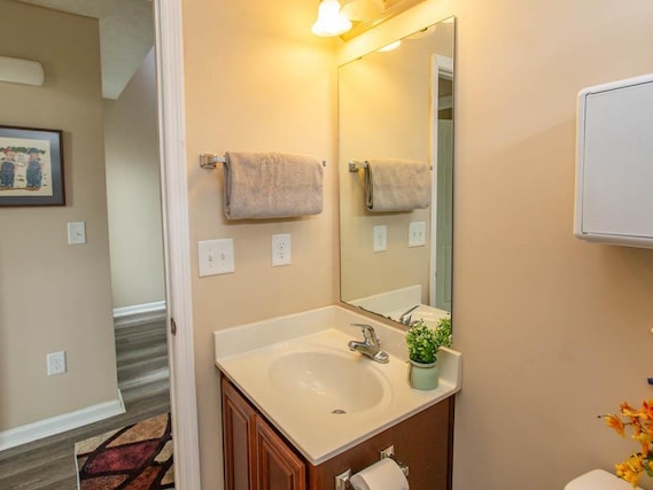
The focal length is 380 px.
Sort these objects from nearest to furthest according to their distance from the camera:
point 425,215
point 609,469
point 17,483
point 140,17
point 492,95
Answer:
1. point 609,469
2. point 492,95
3. point 425,215
4. point 17,483
5. point 140,17

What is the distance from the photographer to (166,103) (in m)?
1.26

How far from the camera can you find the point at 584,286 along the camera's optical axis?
0.89 metres

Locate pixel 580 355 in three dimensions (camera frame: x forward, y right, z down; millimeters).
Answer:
(907, 618, 268)

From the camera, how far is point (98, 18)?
7.59ft

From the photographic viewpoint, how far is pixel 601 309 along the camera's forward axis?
864 mm

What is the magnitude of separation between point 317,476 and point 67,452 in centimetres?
196

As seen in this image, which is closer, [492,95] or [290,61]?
[492,95]

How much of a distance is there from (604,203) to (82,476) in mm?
2470

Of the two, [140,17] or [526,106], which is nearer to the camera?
[526,106]

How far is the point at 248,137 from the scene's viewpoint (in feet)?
4.61

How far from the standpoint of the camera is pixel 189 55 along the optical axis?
4.19ft

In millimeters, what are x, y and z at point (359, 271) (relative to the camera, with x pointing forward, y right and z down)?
(1597, 142, 112)

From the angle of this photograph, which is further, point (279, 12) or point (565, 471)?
point (279, 12)

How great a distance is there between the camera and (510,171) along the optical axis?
102 centimetres

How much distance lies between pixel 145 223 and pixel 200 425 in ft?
12.4

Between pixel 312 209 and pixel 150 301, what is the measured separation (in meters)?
4.02

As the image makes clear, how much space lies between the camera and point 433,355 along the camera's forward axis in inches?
45.1

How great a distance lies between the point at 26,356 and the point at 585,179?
9.15ft

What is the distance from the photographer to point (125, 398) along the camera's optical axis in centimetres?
264

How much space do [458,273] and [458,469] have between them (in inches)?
25.3

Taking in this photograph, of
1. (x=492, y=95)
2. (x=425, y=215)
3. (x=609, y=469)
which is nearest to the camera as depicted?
(x=609, y=469)

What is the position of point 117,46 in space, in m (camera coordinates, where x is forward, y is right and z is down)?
(2.84, -1.55, -1.47)
